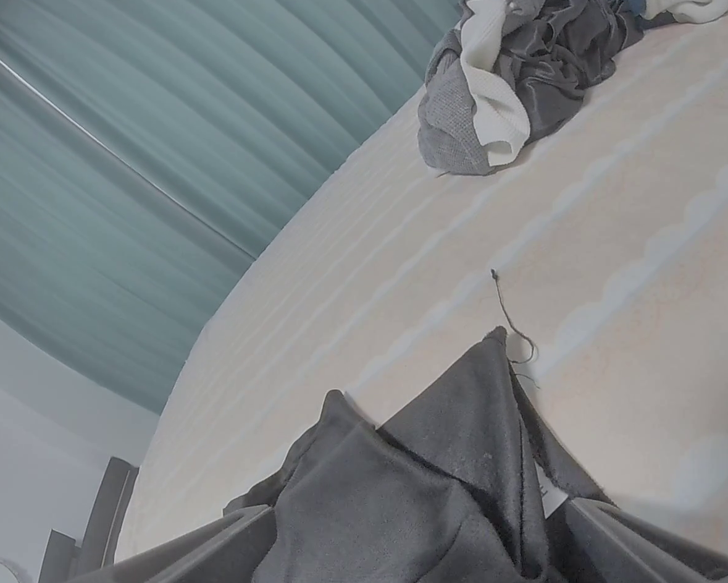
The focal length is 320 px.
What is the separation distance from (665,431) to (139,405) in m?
2.979

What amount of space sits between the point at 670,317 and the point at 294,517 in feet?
0.716

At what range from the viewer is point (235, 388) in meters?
0.455

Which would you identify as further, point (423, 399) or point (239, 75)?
point (239, 75)

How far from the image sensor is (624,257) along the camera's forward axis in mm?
121

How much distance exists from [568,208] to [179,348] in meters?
2.334

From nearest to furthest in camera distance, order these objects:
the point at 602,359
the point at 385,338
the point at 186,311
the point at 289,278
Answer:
the point at 602,359
the point at 385,338
the point at 289,278
the point at 186,311

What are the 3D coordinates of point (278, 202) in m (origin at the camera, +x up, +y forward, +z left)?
(0.449, 1.611, 0.432)

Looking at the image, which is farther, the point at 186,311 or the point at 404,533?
the point at 186,311

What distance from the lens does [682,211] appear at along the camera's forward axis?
0.352 ft

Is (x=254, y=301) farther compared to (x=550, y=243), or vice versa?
(x=254, y=301)

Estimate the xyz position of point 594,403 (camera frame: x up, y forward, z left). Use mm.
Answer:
(-39, 95, -85)

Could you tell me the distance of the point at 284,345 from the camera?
386 millimetres

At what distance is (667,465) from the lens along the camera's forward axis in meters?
0.062

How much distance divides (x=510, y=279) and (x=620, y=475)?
118mm

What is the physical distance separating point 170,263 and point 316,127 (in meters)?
1.074

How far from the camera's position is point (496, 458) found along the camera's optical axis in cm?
10.4

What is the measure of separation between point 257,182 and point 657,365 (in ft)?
5.563

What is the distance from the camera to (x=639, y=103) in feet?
0.576

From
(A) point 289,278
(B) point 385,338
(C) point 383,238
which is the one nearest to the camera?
(B) point 385,338

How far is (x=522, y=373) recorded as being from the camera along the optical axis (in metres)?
0.128

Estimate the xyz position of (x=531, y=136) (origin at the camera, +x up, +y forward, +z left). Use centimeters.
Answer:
(13.9, 24.5, -13.8)

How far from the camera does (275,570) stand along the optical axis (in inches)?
5.79
